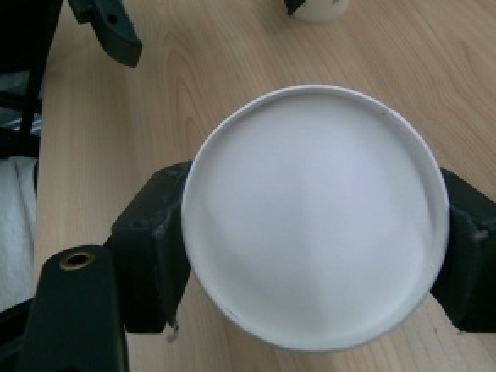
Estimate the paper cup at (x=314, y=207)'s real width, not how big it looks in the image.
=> 54 millimetres
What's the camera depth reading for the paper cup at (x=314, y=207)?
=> 78 millimetres
